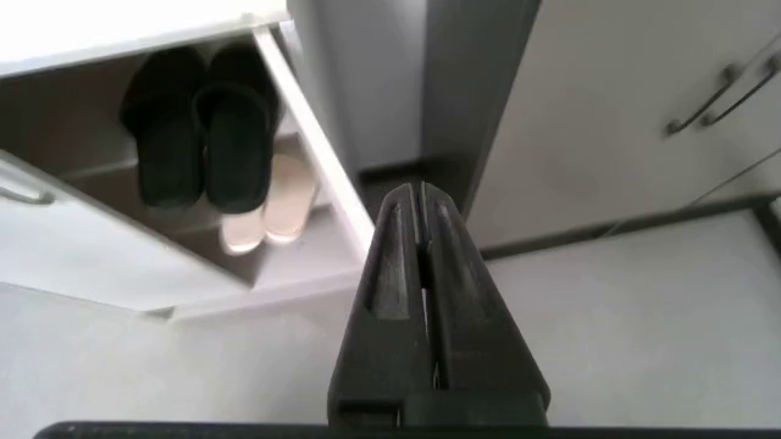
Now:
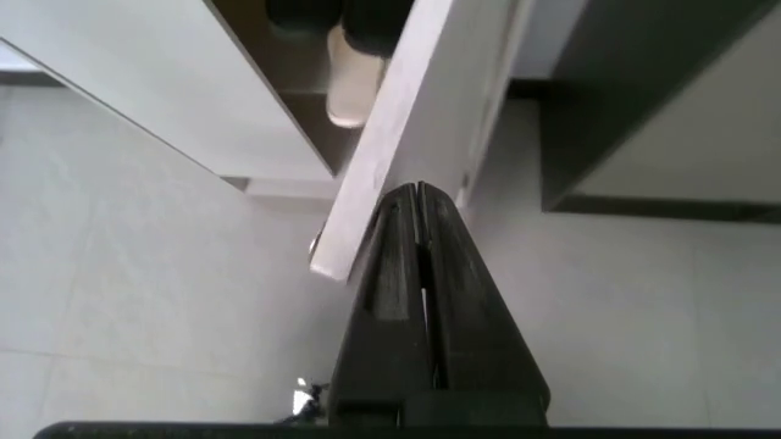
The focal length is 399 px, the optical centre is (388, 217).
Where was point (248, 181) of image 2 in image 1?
[173, 309]
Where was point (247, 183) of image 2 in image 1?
[171, 311]
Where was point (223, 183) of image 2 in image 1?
[145, 315]
